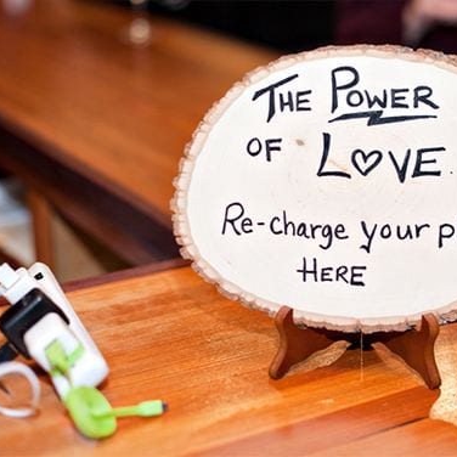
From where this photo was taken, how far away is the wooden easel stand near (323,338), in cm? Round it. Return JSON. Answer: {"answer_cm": 104}
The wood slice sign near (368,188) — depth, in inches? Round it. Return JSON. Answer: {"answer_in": 39}
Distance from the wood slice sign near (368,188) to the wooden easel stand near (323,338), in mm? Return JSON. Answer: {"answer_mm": 114}
